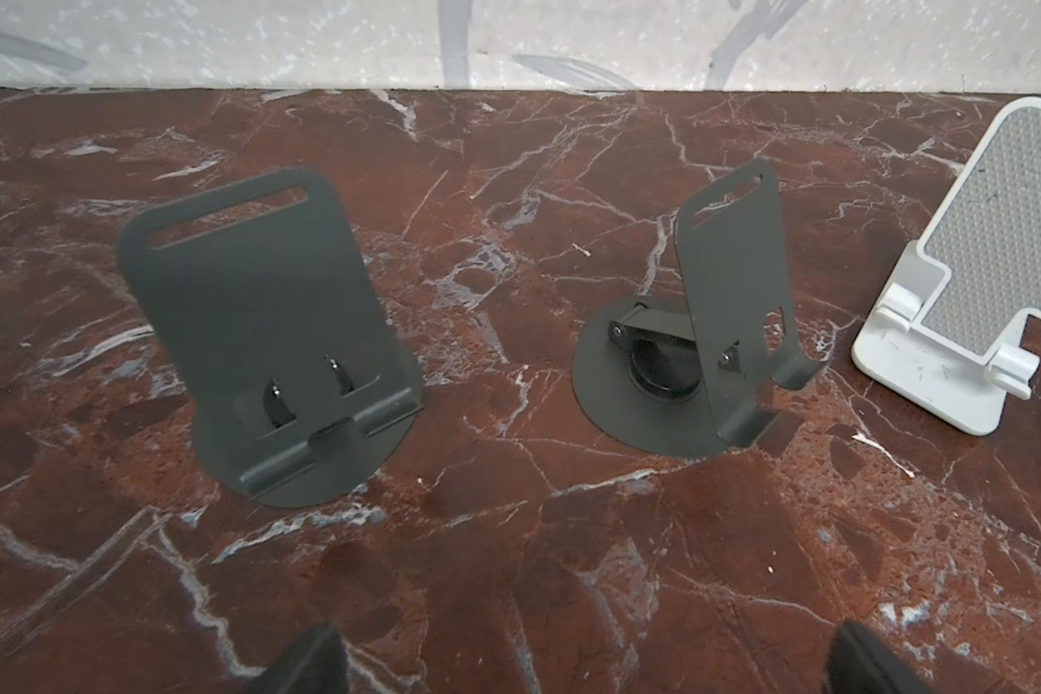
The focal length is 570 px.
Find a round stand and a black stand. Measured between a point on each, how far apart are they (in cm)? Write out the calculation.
Round stand: pixel (661, 427), depth: about 23.9 cm
Black stand: pixel (260, 303), depth: about 17.1 cm
Gap in the image plane: about 13.7 cm
Depth gap = 23.9 - 17.1 = 6.8 cm
Straight-line distance = sqrt(gap in the image plane^2 + depth gap^2) = sqrt(13.7^2 + 6.8^2) = 15.3 cm
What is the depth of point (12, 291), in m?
0.254
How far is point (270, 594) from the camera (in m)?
0.188
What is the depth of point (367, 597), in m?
0.190
